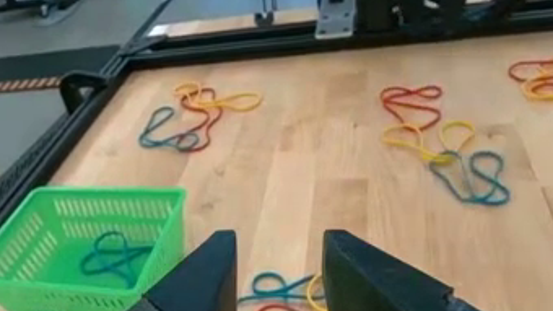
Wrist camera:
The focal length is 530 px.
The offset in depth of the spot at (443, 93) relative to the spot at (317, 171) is eighty-four millimetres.
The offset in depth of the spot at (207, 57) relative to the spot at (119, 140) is one hundred forty millimetres.
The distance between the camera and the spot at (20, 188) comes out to five hundred forty-one millimetres.
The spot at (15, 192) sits five hundred thirty-four millimetres from the camera.
